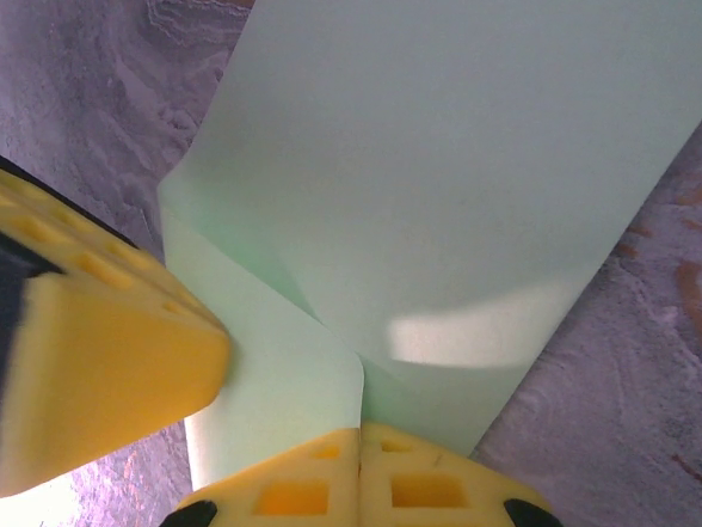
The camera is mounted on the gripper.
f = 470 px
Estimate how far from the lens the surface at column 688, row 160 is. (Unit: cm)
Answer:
It's 7.1cm away.
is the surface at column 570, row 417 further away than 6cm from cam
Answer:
Yep.
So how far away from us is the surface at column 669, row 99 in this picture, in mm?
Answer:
72mm.
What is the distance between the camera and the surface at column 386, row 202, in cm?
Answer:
Somewhere near 9.5cm.
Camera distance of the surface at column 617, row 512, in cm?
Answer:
7.3cm, roughly.
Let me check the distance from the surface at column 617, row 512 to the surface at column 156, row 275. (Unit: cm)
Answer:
The distance is about 9.9cm.
